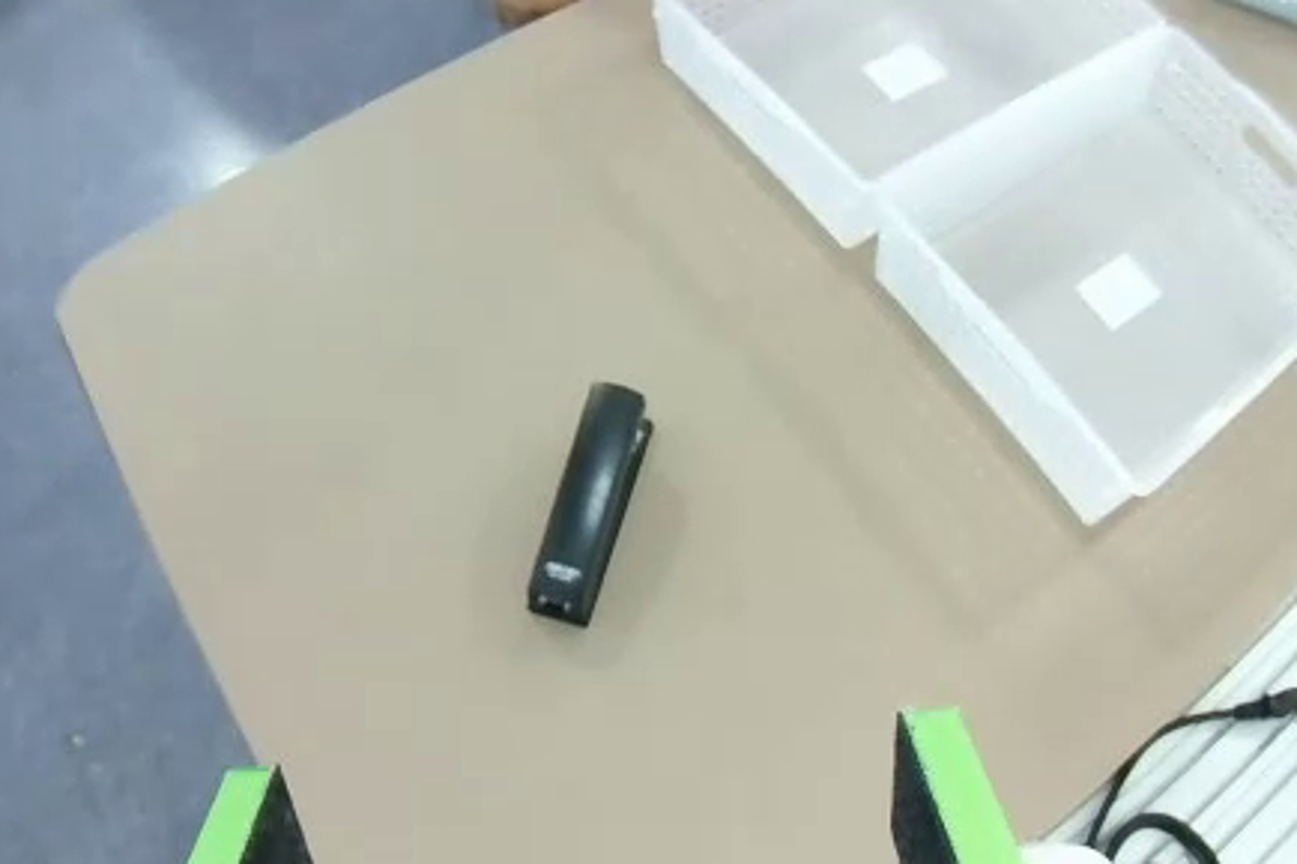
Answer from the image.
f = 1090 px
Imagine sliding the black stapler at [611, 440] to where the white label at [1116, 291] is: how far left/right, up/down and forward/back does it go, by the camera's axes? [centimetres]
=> Right: 32.1 centimetres, up: 9.4 centimetres, forward: 5.5 centimetres
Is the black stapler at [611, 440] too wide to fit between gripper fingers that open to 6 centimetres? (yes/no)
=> No
